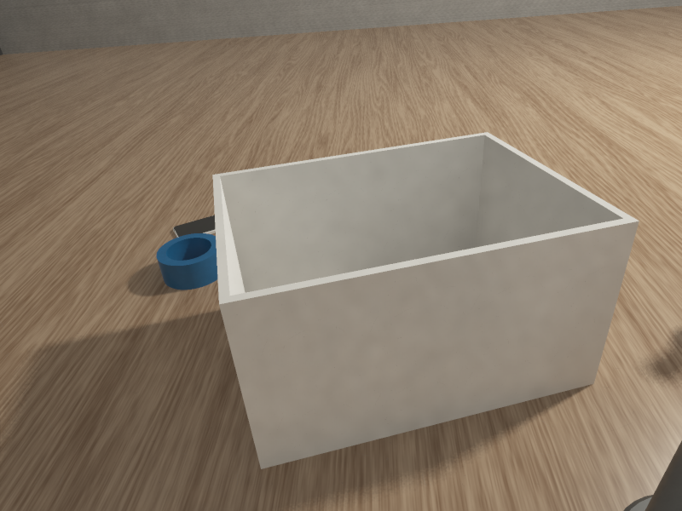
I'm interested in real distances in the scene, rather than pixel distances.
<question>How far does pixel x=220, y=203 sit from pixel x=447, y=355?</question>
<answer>about 0.309 m</answer>
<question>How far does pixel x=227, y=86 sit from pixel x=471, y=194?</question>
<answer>about 1.683 m</answer>
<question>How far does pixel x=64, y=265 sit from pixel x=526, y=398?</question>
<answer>about 0.826 m</answer>
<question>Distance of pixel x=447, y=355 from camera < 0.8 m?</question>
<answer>yes</answer>
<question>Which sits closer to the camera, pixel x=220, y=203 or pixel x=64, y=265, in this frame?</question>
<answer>pixel x=220, y=203</answer>
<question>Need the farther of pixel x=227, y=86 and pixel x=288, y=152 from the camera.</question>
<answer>pixel x=227, y=86</answer>
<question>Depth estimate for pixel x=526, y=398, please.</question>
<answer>about 0.569 m</answer>
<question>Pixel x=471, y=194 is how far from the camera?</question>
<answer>about 0.759 m</answer>
